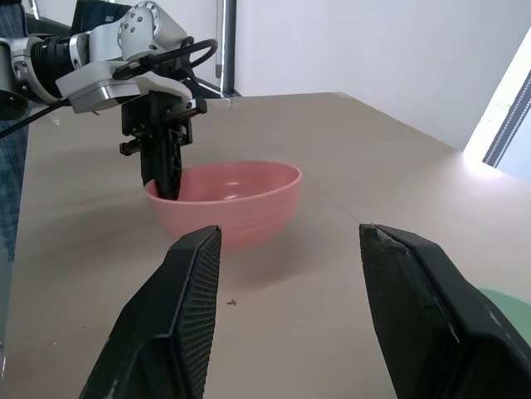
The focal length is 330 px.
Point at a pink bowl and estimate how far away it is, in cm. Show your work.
Position in the image: (262, 197)
Edge pixels: (153, 205), (295, 205)
Span in the image = 295 - 153 = 142 px
Actual span ≈ 12.8 cm
Distance = focal length * actual span / span in the image = 330 * 12.8 / 142 = 29.7 cm
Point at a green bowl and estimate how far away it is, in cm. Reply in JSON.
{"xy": [515, 307], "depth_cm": 27.0}
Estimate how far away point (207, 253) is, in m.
0.083
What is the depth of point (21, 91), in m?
0.335
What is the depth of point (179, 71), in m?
0.325
